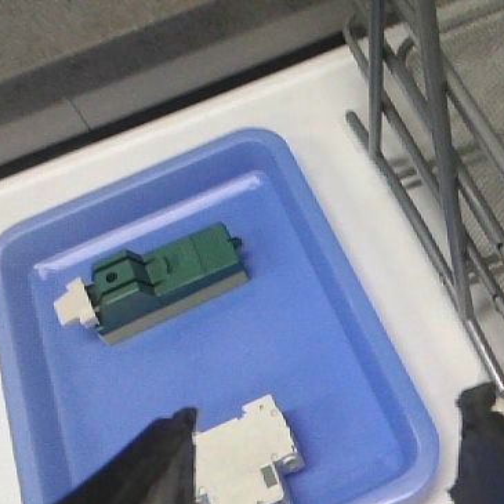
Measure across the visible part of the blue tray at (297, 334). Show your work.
Real size ≈ 25.8 cm
Edge pixels: (17, 461), (365, 296)
Size in pixels = √((365 − 17)² + (461 − 296)²) = 385 px
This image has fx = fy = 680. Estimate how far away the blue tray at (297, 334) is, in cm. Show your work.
Distance from the camera = focal length × real size ÷ size in pixels = 680 × 25.8 ÷ 385 = 45.6 cm
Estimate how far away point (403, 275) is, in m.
0.510
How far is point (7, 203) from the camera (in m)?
0.603
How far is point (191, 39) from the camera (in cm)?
57.2
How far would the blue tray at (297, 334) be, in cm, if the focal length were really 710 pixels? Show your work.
Distance from the camera = focal length × real size ÷ size in pixels = 710 × 25.8 ÷ 385 = 47.6 cm
